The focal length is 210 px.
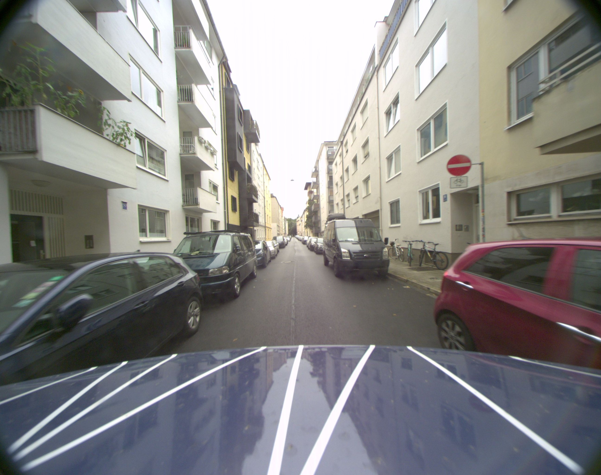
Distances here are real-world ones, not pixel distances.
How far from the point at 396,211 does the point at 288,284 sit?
25.9 ft

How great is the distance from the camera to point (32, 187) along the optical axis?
5087 mm

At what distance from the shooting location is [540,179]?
443cm

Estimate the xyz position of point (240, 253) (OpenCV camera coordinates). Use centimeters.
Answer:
(-193, 43, 665)

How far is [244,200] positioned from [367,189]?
40.6 feet

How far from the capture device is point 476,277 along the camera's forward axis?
2293mm

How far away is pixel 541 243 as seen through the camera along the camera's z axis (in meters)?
4.46

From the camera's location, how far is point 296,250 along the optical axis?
972 inches

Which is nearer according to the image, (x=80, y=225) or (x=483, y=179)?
(x=483, y=179)

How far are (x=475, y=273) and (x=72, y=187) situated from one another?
28.3 ft

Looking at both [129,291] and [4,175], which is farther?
[4,175]

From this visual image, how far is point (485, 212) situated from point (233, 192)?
18.7m

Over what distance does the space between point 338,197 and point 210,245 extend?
22974 millimetres

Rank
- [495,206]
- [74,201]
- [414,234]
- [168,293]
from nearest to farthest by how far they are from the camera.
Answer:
[168,293]
[495,206]
[74,201]
[414,234]

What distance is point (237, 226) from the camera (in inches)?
826

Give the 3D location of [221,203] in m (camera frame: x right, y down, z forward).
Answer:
(-6.32, -2.91, 16.69)

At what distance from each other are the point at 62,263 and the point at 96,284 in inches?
257

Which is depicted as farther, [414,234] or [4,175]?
[414,234]

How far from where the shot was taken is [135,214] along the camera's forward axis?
298 inches

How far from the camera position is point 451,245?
24.5ft

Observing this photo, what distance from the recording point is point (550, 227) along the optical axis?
438 centimetres

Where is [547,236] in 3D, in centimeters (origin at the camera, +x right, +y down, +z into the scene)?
(510, -8, 437)

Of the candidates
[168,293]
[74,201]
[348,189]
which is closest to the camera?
[168,293]
